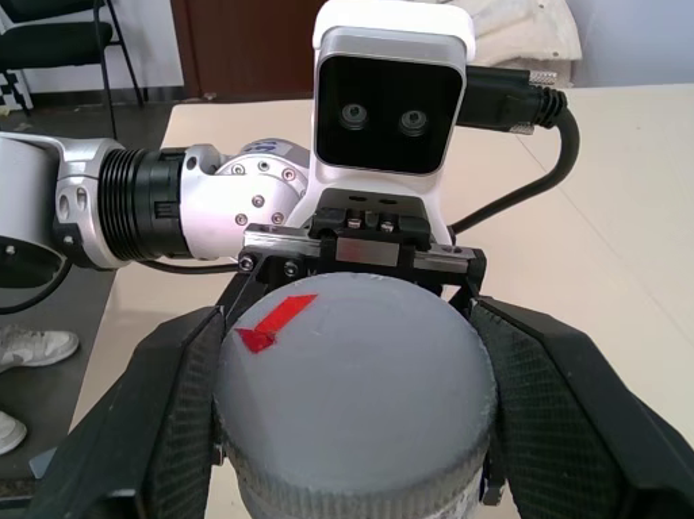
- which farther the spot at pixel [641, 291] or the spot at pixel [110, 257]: spot at pixel [641, 291]
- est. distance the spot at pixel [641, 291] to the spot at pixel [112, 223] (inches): 14.6
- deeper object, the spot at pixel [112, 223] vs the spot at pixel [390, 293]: spot at pixel [112, 223]
